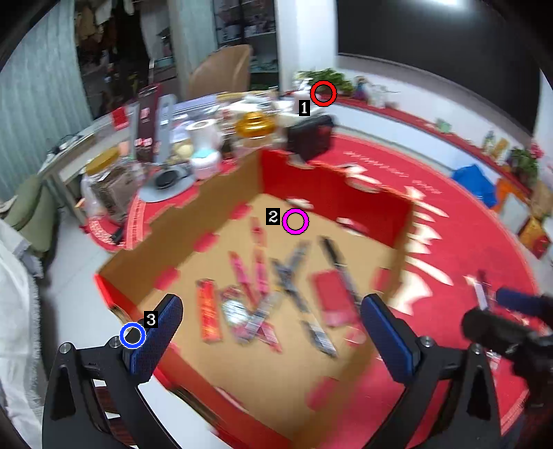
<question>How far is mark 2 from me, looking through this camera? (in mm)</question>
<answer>approximately 294 mm</answer>
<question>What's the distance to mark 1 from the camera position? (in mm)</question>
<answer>approximately 1588 mm</answer>
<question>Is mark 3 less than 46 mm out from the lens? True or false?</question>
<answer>false</answer>
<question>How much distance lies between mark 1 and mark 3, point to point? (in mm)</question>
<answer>approximately 2099 mm</answer>
